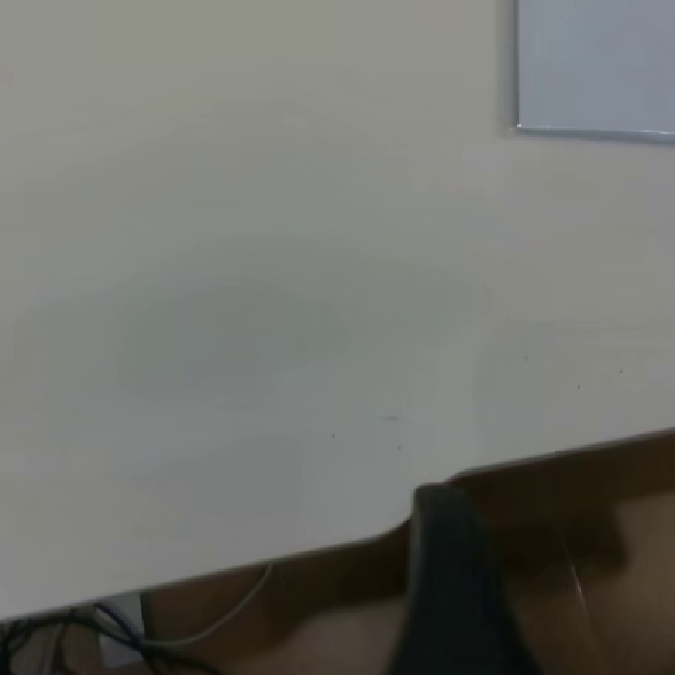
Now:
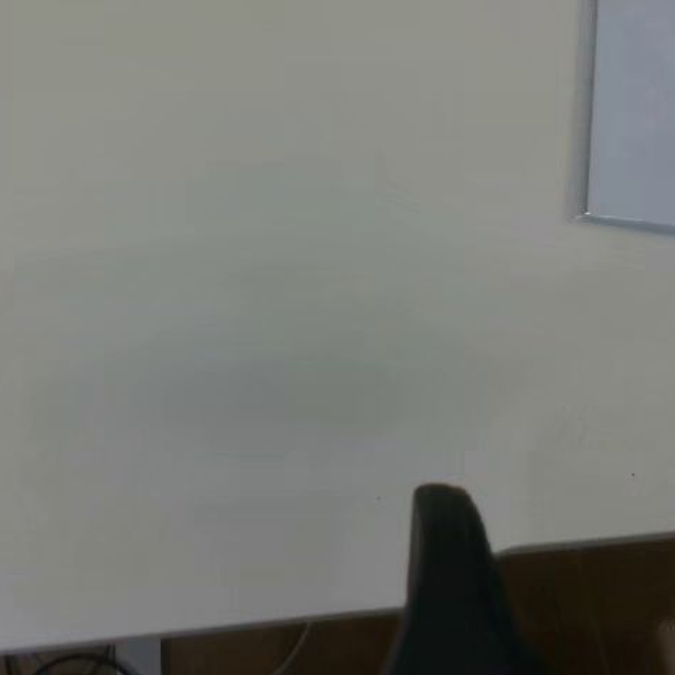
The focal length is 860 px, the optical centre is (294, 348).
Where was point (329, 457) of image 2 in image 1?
[283, 400]
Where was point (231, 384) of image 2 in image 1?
[178, 336]
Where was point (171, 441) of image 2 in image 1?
[123, 401]
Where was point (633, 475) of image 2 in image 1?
[580, 386]
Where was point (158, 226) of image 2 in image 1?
[83, 178]
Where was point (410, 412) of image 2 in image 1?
[360, 346]
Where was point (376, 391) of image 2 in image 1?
[324, 328]
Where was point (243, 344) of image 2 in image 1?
[185, 294]
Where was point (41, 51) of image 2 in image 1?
out of view
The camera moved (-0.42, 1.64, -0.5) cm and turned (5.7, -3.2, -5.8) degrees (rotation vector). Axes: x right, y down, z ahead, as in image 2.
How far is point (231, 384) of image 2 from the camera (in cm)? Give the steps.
In image 1: (178, 336)
Lens distortion: small
Without the rotation = (178, 336) rotated by (-5.7, 3.2, 5.8) degrees = (224, 412)
Parallax in y = 412 - 384 = 28 px
Pixels from centre = 412 - 348 = 64 px
Depth = (focal length · move down - pixels from centre · move ahead) / parallax = (860 · 1.64 - 64 · (-0.5)) / 28 = (1410.4 - (-32)) / 28 = 1442.4 / 28 = 51.5 cm
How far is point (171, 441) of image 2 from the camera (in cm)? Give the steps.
In image 1: (123, 401)
Lens distortion: small
Without the rotation = (123, 401) rotated by (-5.7, 3.2, 5.8) degrees = (162, 471)
Parallax in y = 471 - 441 = 30 px
Pixels from centre = 471 - 348 = 123 px
Depth = (focal length · move down - pixels from centre · move ahead) / parallax = (860 · 1.64 - 123 · (-0.5)) / 30 = (1410.4 - (-61.5)) / 30 = 1471.9 / 30 = 49.1 cm
